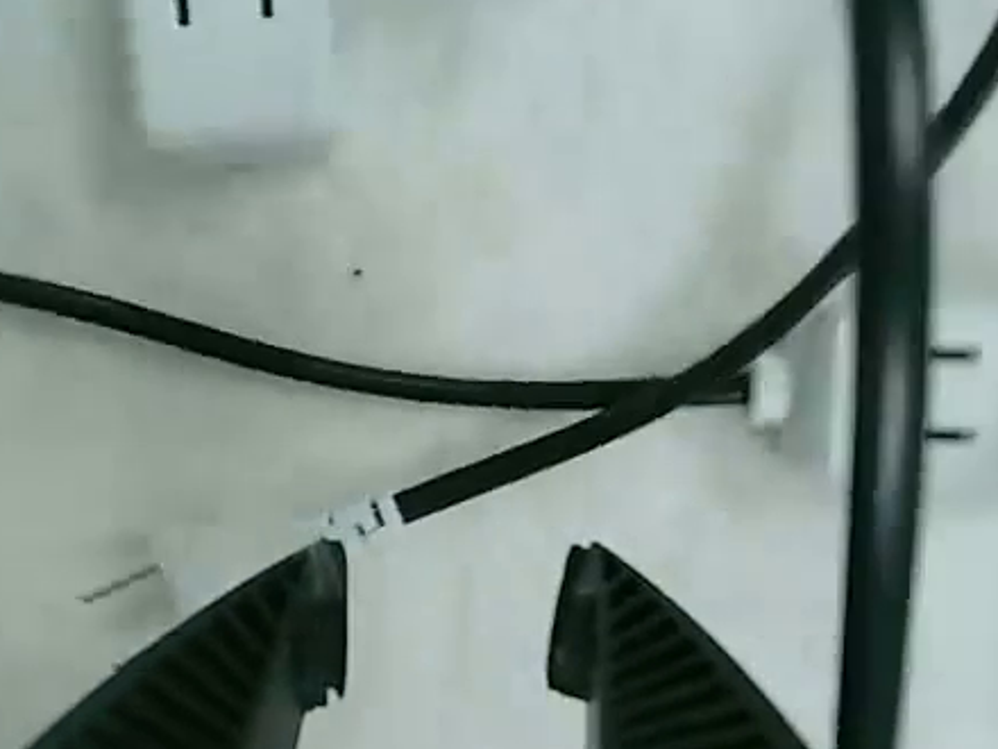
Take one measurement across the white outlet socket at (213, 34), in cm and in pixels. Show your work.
Real span ≈ 2.9 cm
Opposite edges: (128, 34), (330, 34)
Span in pixels = 330 - 128 = 202 px
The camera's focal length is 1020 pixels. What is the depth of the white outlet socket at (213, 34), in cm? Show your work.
Depth = focal length × real span / span in pixels = 1020 × 2.9 / 202 = 14.6 cm
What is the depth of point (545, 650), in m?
0.172
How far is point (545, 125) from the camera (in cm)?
16.5
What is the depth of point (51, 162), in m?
0.169
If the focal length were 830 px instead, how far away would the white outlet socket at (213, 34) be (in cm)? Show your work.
Depth = focal length × real span / span in pixels = 830 × 2.9 / 202 = 11.9 cm
